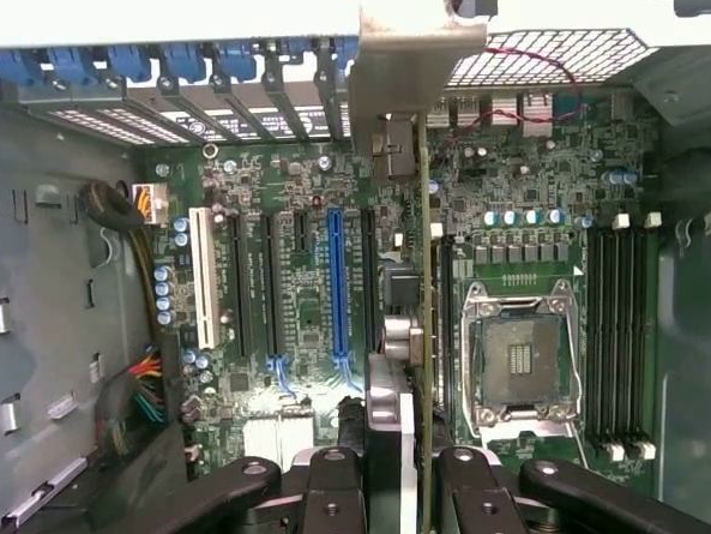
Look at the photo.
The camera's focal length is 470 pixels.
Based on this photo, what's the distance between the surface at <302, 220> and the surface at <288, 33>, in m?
0.15 m
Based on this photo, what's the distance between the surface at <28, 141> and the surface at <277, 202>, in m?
0.13 m
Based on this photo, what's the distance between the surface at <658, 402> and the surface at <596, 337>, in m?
0.06 m
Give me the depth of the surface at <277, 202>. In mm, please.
295 mm
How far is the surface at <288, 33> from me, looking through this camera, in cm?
14 cm
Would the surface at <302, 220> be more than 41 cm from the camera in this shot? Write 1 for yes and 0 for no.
0
